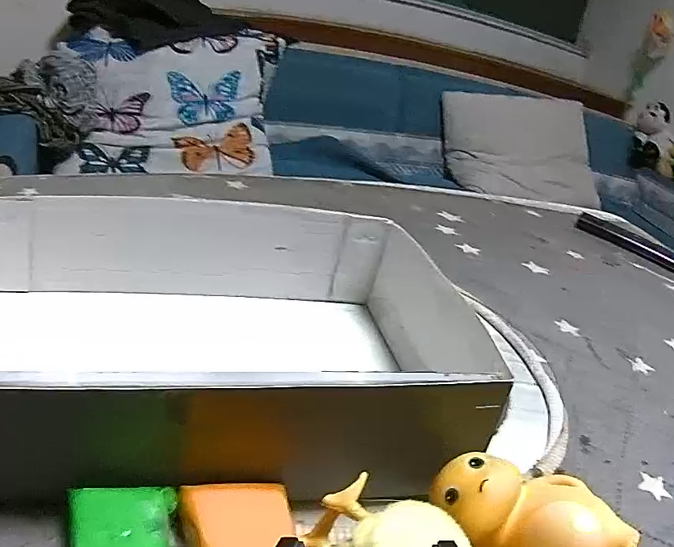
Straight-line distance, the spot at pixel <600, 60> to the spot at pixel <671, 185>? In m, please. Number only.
0.99
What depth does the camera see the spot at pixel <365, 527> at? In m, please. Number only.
0.19
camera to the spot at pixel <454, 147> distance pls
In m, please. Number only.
2.15
